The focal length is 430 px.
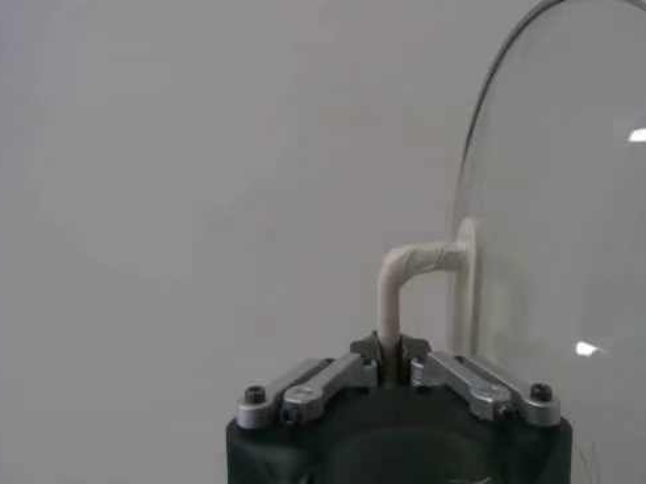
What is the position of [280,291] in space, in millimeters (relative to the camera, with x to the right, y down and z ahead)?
(-55, 67, 596)

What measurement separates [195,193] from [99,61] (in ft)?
0.807

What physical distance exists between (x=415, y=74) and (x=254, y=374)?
1.485 feet

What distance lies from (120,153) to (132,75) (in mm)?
112

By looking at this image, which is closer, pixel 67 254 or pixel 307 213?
pixel 307 213

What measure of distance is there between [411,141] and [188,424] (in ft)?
1.647

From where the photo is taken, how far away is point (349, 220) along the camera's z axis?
0.566m

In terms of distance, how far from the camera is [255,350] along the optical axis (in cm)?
60.9

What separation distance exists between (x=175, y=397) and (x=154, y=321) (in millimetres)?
114

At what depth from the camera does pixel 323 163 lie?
0.575 m

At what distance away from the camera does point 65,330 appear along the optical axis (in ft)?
2.192

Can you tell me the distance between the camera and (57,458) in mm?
672

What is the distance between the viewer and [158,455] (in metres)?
0.650

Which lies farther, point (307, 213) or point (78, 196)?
point (78, 196)

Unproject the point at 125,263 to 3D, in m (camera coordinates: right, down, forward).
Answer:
(-0.282, 0.031, 0.648)

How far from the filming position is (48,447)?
0.675 m

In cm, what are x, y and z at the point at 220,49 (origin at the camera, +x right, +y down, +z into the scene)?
(-14.1, -26.7, 61.5)

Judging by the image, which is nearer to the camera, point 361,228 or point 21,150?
point 361,228

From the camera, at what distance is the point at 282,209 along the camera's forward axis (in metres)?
0.593

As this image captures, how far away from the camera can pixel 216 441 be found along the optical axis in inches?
24.69

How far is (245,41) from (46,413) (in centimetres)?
61.3
